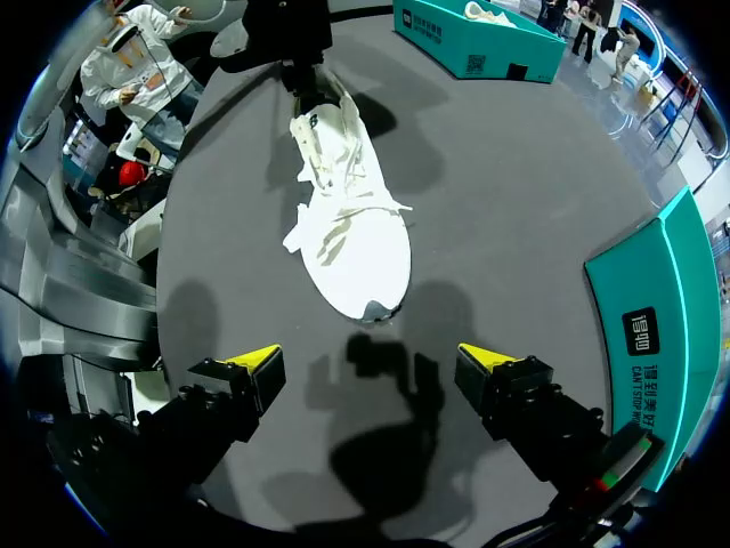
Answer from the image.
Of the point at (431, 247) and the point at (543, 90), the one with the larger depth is the point at (543, 90).
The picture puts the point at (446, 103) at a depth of 326 mm.
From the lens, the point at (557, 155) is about 276 mm away.
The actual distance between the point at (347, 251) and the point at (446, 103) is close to 320 mm.
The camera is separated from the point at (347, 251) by 207 mm.
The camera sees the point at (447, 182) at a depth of 277 mm.
